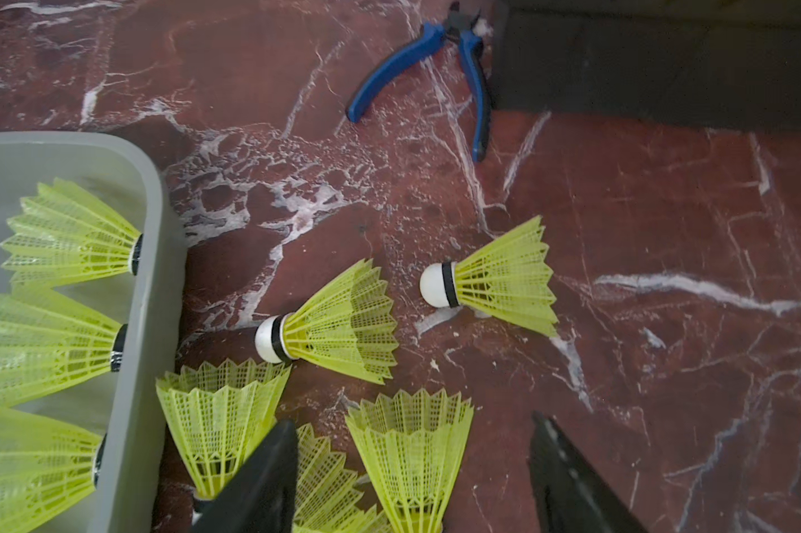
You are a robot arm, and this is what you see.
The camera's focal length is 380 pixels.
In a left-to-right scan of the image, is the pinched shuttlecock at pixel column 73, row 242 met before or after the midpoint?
before

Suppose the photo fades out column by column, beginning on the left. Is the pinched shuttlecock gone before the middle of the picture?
yes

